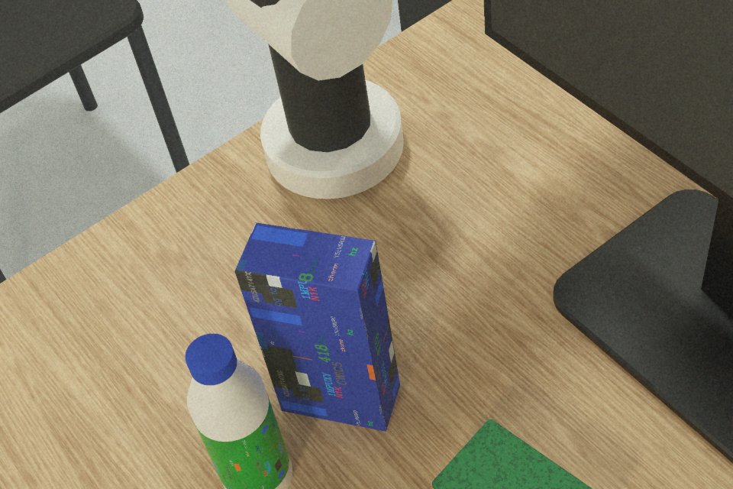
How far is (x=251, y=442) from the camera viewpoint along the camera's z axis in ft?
2.41

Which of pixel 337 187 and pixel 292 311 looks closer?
pixel 292 311

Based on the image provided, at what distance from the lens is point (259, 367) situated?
873mm

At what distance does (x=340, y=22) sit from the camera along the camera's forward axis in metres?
0.84

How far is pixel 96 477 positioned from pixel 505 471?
302 millimetres

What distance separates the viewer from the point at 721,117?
71.1 centimetres

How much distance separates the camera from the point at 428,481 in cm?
79.6

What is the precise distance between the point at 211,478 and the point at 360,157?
0.982 feet

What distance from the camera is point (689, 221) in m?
0.90

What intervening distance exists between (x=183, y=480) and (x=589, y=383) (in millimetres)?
307

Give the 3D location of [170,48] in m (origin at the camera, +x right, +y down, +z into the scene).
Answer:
(-0.420, -0.420, 2.403)

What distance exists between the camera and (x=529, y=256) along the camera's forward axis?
0.91 m

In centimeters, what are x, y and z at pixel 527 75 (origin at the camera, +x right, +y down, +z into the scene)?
(15.0, -15.7, 104.2)

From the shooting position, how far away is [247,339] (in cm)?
89.1

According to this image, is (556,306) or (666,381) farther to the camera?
(556,306)

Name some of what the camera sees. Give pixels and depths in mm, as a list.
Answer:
- bottle (235, 417): 710 mm

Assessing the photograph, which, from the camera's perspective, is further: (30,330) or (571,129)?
(571,129)

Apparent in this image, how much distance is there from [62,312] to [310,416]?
23.9 cm
